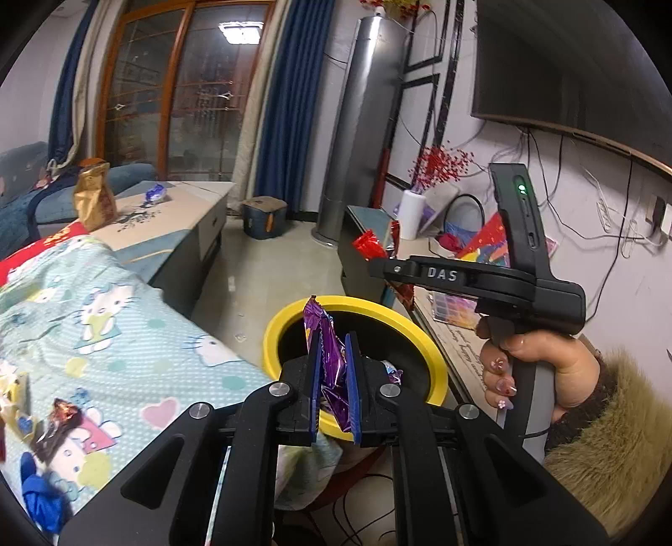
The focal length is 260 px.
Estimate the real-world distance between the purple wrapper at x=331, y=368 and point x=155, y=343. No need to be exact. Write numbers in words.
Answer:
Twenty-two centimetres.
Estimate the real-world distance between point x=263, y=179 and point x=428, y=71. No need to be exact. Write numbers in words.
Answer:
One hundred forty-five centimetres.
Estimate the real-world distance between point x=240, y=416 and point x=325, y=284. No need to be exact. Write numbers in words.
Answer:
One hundred thirty-eight centimetres.
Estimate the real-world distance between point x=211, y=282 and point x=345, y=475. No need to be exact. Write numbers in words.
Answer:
One hundred fourteen centimetres.
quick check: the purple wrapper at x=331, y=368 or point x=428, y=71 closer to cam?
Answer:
The purple wrapper at x=331, y=368.
